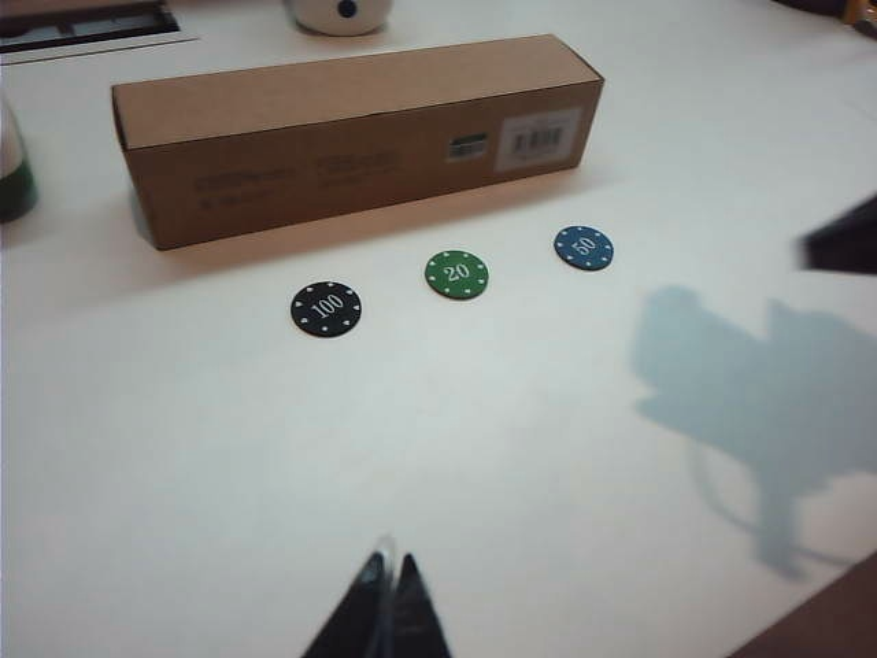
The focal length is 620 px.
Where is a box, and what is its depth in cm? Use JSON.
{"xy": [256, 150], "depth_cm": 33.8}
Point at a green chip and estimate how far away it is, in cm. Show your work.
Pixel: (455, 273)
Edge pixels: (425, 274), (487, 274)
Span in pixels = 487 − 425 = 62 px
Physical span ≈ 3.7 cm
Distance from the camera = focal length × physical span / span in pixels = 620 × 3.7 / 62 = 37.0 cm
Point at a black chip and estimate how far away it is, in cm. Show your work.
Pixel: (326, 309)
Edge pixels: (291, 309), (361, 309)
Span in pixels = 361 − 291 = 70 px
Physical span ≈ 3.8 cm
Distance from the camera = focal length × physical span / span in pixels = 620 × 3.8 / 70 = 33.7 cm
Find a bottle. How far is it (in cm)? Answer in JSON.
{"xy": [17, 178], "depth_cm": 34.8}
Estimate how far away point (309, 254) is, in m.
0.371
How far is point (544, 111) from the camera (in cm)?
40.4
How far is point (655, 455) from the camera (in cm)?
31.1
